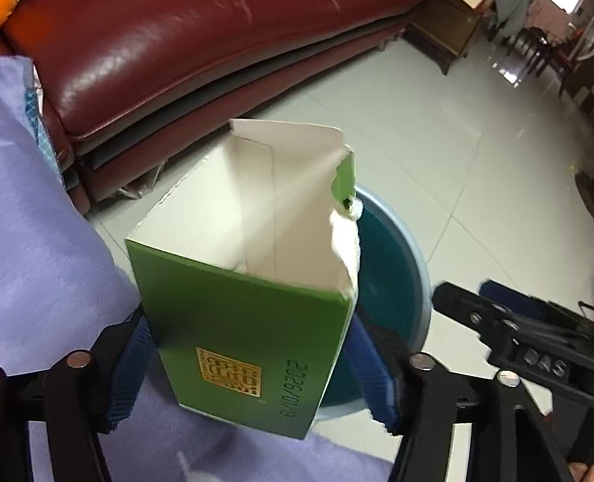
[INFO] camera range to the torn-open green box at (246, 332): 90 mm
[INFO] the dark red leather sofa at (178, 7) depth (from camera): 415 mm
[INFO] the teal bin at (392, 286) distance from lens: 339 mm
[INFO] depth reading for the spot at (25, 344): 127 mm
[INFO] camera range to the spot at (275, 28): 546 mm
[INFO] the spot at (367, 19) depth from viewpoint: 828 mm
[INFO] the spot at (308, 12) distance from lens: 605 mm
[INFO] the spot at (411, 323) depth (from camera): 293 mm
